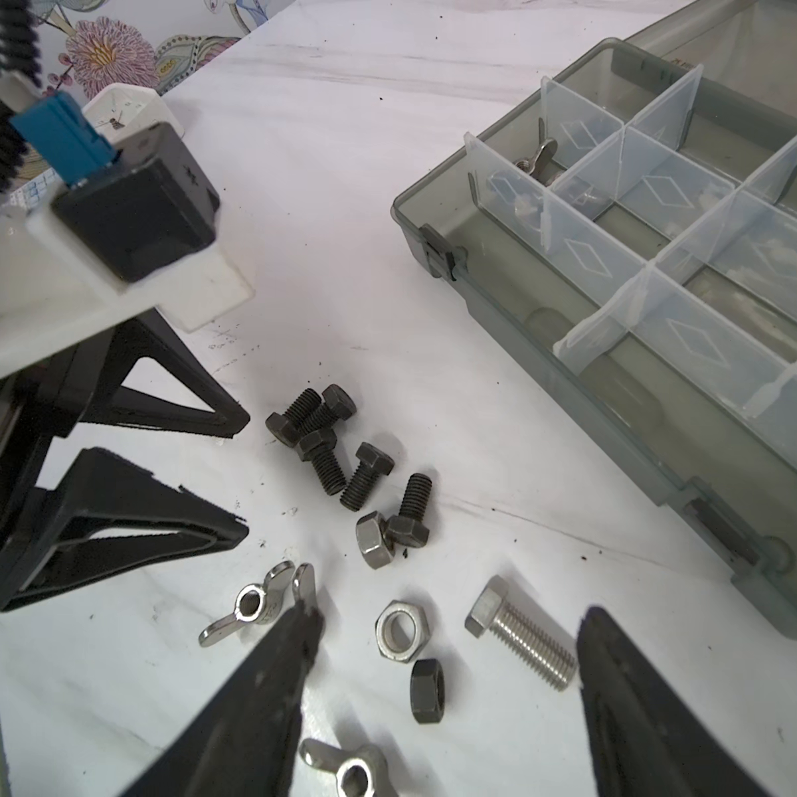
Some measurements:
For alignment with the silver bolt @ [493, 612], would you move the gripper left or right? Right!
is it lined up with the black hex nut @ [427, 671] within 50 millimeters or not No
What forward advance puts the fingertips level with the silver bolt @ [493, 612]? No need to be exact. Still 72 millimeters.
